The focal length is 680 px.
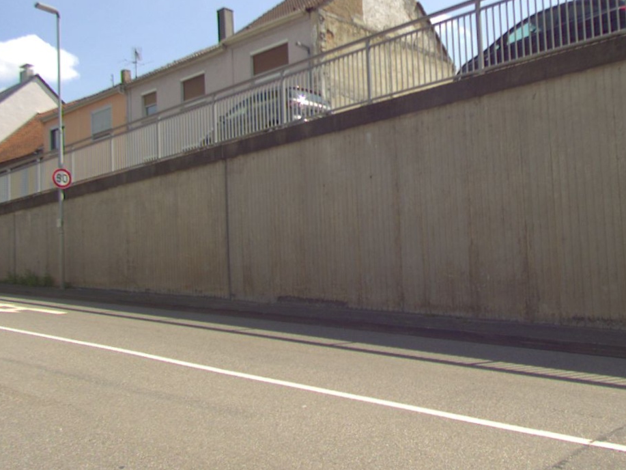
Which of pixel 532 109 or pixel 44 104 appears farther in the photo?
pixel 44 104

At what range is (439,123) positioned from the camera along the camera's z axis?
1137cm

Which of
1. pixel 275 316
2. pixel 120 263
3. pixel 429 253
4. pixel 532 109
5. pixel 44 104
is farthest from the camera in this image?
pixel 44 104

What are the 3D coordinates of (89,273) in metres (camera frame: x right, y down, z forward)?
(-6.36, 1.07, 20.23)

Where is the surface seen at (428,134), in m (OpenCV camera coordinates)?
(1.99, -1.67, 11.53)

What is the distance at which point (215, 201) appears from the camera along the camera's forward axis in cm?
1594

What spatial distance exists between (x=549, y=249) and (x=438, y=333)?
6.75 ft

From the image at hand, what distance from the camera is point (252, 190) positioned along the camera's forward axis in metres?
15.0

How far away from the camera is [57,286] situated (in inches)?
858

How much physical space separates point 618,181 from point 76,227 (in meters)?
16.2

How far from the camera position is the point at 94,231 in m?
20.2

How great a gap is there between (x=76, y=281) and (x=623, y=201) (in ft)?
53.9

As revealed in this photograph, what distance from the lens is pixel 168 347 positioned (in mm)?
10339

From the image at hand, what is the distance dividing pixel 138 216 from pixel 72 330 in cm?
561

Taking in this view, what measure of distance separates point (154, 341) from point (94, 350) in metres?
1.03

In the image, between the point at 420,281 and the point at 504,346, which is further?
the point at 420,281

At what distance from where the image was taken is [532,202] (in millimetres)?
10100

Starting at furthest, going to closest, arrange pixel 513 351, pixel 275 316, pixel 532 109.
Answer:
pixel 275 316 → pixel 532 109 → pixel 513 351

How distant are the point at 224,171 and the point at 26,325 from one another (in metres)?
5.11

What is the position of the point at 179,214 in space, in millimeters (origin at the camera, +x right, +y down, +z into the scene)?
(-3214, -495, 17002)

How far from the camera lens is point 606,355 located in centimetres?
811

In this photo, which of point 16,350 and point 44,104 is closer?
point 16,350

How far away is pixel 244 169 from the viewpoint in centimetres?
1525
